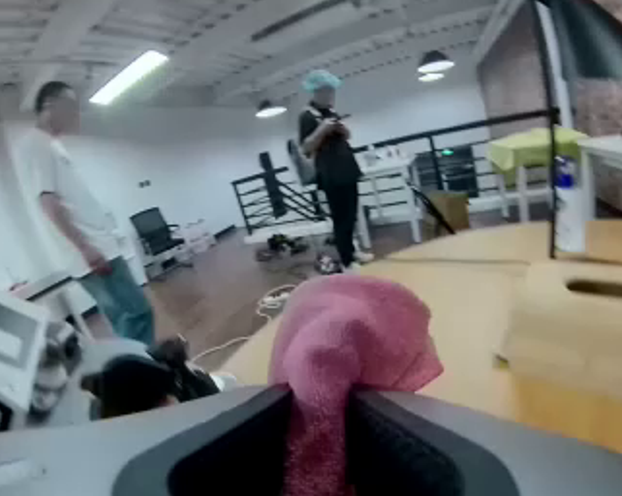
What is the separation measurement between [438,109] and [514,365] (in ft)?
16.945

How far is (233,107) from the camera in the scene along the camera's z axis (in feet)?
17.079

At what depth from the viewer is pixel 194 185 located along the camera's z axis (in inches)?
185.74

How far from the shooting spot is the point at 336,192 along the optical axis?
2190mm

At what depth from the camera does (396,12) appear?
3351 millimetres

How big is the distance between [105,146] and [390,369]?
4965mm

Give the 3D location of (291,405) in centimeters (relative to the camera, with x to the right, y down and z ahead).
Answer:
(-0.7, 5.5, 9.5)

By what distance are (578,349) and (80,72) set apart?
4885mm

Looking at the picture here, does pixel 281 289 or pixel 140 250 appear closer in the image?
pixel 281 289

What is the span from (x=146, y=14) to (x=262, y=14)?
1.312 metres

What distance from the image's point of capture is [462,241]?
625 mm

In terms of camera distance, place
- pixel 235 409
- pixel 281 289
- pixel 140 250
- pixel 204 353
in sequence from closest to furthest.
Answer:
pixel 235 409 < pixel 204 353 < pixel 281 289 < pixel 140 250

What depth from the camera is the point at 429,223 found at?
9.551ft

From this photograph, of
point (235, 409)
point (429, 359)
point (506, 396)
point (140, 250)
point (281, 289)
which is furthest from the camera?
point (140, 250)

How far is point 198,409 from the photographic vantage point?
0.258 ft

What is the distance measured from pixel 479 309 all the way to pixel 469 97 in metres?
5.208

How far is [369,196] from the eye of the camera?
11.082 feet

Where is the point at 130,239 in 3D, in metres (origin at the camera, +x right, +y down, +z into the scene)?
(-2.651, -0.119, 3.957)

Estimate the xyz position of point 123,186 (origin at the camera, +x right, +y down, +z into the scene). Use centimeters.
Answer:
(-278.9, -88.9, 390.2)

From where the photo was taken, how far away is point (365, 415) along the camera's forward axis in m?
0.084

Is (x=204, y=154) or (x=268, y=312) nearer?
(x=268, y=312)

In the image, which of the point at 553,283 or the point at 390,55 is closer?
the point at 553,283

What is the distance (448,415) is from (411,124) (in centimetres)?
522.1
